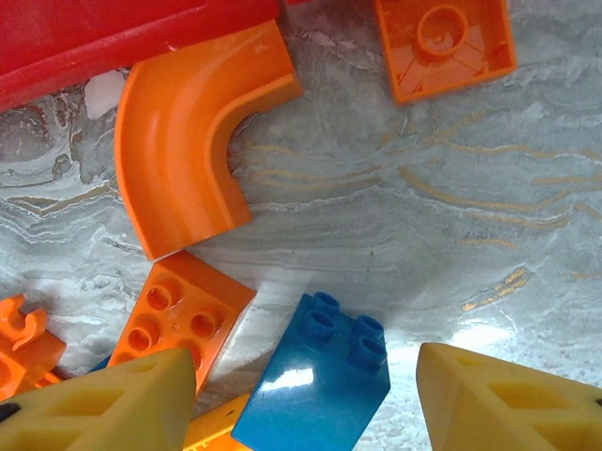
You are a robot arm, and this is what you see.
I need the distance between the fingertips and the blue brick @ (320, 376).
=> Approx. 0.9 cm
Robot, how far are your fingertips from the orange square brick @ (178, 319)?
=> Approx. 4.7 cm
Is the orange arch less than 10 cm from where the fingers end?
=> Yes
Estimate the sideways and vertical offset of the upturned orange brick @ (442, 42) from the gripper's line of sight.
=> 3.9 cm to the right, 7.5 cm up
